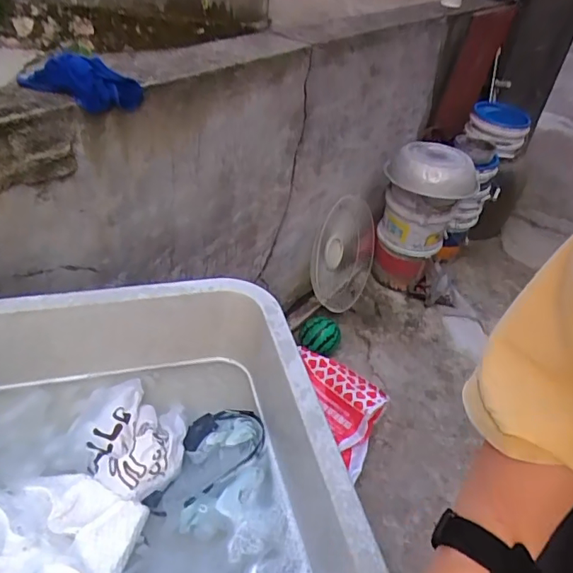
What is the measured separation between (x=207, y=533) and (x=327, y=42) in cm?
135.3

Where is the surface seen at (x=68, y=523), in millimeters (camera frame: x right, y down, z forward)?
(-266, 290, 628)

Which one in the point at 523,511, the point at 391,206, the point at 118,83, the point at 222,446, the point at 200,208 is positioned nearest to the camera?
the point at 523,511

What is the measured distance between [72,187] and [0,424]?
0.45 meters

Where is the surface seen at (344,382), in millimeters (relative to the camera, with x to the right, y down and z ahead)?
(189, 315, 1683)

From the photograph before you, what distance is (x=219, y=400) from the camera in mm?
808

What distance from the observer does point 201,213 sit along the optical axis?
1346 mm

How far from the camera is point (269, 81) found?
1.43m

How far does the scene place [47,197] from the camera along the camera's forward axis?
3.026 ft

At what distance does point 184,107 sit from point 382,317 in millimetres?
1391

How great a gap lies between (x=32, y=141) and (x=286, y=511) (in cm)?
70.8

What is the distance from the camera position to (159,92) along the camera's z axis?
3.361 ft

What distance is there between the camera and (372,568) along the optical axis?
489mm

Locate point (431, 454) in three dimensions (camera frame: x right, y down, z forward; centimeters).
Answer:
(42.0, 48.7, 148.7)

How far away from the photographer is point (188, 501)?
669 mm

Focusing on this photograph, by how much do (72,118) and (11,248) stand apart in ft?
0.83

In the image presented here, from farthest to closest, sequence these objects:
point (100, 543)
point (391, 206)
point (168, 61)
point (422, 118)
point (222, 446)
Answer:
point (422, 118)
point (391, 206)
point (168, 61)
point (222, 446)
point (100, 543)

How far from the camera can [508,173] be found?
254.0 centimetres

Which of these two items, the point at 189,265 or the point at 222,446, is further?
the point at 189,265

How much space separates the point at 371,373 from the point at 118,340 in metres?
1.27

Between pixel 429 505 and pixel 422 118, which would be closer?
pixel 429 505

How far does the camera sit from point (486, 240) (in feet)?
9.01
